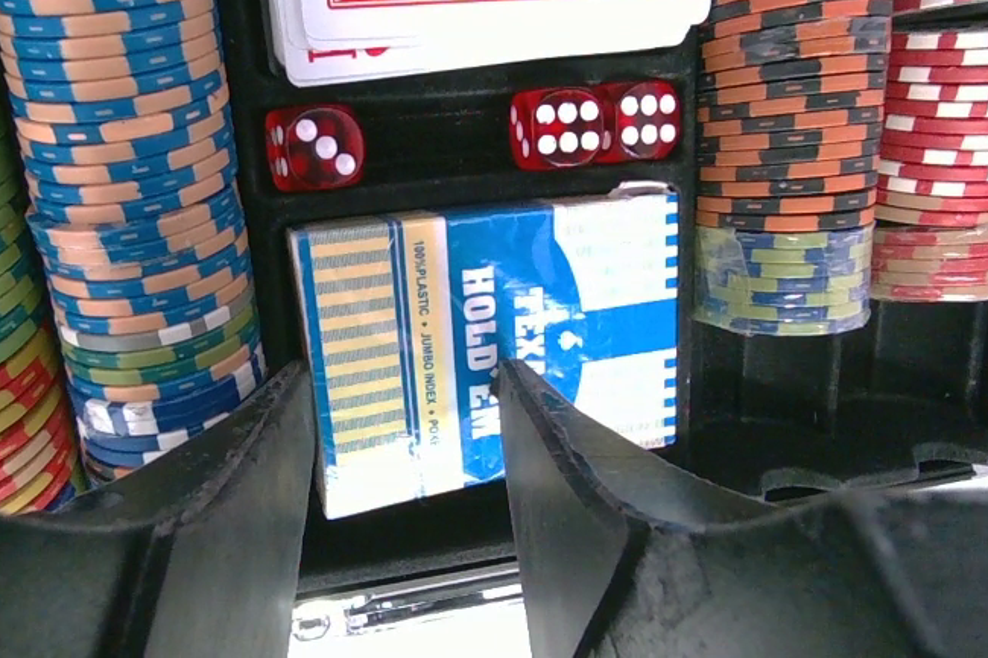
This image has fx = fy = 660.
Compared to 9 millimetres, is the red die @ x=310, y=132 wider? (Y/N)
Y.
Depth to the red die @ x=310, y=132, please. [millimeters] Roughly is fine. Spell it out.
One hundred thirty-six millimetres.
